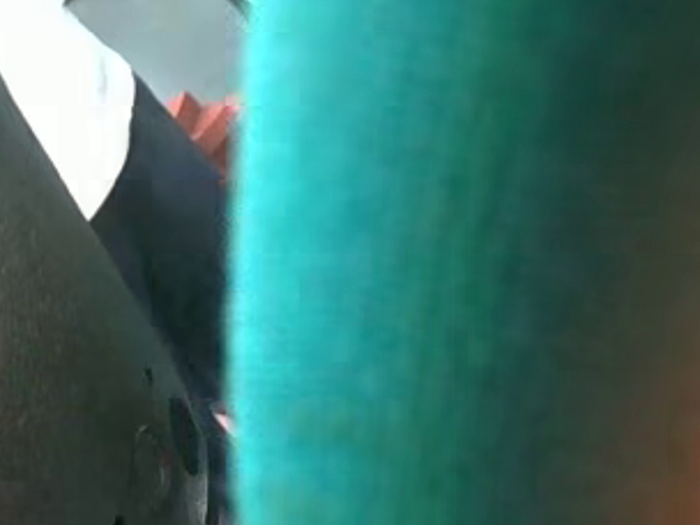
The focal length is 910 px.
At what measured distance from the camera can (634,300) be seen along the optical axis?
5.0 cm

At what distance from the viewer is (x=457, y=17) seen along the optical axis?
1.87 inches

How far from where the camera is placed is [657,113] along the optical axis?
4.8 cm

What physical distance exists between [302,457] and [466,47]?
0.025m

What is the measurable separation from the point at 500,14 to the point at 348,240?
0.014 metres

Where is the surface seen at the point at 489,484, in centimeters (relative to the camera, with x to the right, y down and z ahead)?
(0.8, 1.3, 5.1)

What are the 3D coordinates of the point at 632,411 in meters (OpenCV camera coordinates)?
(0.016, 0.009, 0.051)

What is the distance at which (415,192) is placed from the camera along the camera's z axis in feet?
0.165

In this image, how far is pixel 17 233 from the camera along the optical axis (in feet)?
0.768

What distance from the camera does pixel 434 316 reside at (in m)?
0.051

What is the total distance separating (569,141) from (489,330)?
11 mm

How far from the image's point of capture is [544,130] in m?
0.049

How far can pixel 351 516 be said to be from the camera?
52 millimetres

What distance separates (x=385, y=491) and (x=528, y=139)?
0.021 metres

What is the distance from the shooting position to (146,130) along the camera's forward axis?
80.6cm

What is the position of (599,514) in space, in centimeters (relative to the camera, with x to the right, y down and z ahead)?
(1.5, 1.5, 5.2)
